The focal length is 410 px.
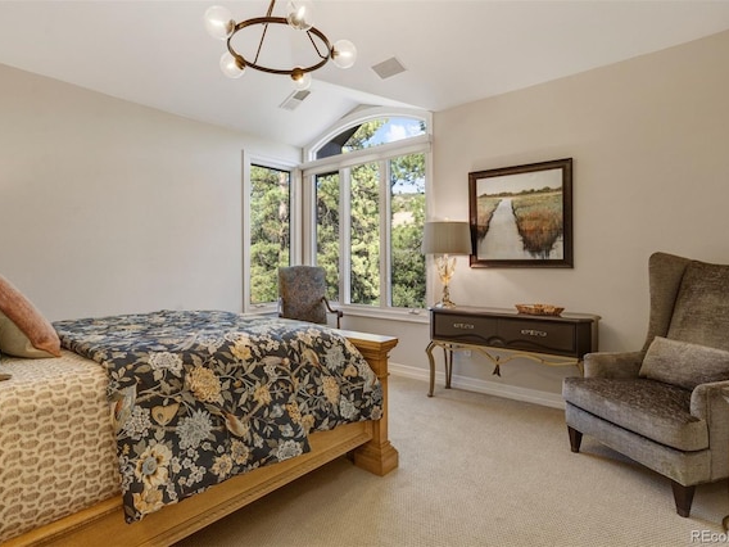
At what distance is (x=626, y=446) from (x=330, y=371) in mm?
1559

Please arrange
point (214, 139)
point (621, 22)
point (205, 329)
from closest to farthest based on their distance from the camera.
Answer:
1. point (205, 329)
2. point (621, 22)
3. point (214, 139)

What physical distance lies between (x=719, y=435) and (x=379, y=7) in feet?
10.4

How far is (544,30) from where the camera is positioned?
285 centimetres

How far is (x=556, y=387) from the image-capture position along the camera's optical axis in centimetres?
334

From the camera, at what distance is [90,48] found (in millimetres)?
3106

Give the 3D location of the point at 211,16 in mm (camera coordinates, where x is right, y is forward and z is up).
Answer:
(-730, 1963, 1223)

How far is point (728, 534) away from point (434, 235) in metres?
2.49

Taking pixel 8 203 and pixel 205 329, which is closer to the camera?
pixel 205 329

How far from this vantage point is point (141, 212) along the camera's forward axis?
376 centimetres

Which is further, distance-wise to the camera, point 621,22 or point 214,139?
point 214,139

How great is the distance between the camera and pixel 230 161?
14.6 ft

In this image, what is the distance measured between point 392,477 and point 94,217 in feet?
10.3

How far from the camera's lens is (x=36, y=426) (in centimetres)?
123

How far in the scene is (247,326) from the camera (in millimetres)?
2226

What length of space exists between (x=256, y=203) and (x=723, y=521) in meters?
4.55

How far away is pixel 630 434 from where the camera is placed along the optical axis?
2098mm

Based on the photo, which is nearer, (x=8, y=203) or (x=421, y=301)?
(x=8, y=203)

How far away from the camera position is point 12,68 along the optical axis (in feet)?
10.1

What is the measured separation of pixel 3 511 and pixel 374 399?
1.50 m

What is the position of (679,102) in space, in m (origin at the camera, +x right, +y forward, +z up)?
(2.13, 2.81, 1.16)

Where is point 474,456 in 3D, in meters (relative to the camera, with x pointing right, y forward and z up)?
(0.66, 2.48, -1.10)

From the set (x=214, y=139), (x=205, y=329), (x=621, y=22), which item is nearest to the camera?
(x=205, y=329)
